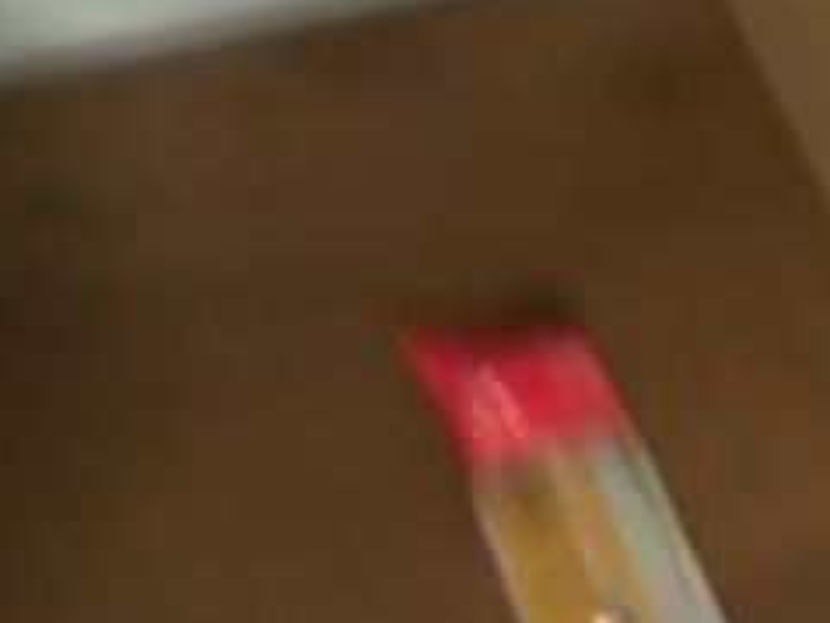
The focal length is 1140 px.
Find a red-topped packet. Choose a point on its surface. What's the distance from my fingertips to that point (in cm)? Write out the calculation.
Where the fingertips would meet: pixel (348, 583), depth: about 9.5 cm
Red-topped packet: pixel (590, 558), depth: about 46.7 cm
Forward = object depth - fingertip depth = 46.7 - 9.5 = 37.2 cm
Right of the fingertips: about 9.9 cm
Down from the fingertips: about 12.7 cm
Distance = sqrt(forward^2 + right^2 + down^2) = sqrt(37.2^2 + 9.9^2 + 12.7^2) = 40.5 cm
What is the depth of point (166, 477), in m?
0.50
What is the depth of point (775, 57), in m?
0.61
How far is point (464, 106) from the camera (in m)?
0.59
